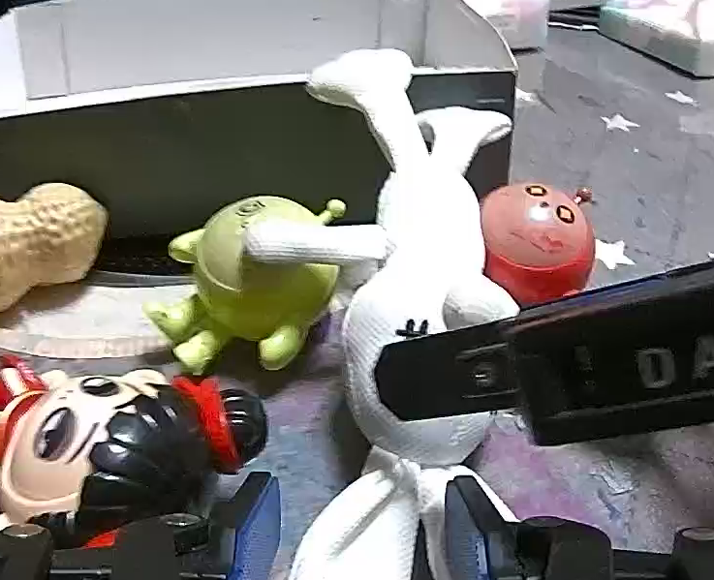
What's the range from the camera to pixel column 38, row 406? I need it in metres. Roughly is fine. roughly 0.16 m
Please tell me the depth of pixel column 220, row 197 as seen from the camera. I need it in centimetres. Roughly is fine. roughly 30 cm
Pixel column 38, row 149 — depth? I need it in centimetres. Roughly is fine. roughly 28 cm
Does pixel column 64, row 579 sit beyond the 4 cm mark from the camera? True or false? true
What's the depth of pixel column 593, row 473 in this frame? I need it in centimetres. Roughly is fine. roughly 21 cm
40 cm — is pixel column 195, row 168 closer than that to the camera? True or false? true
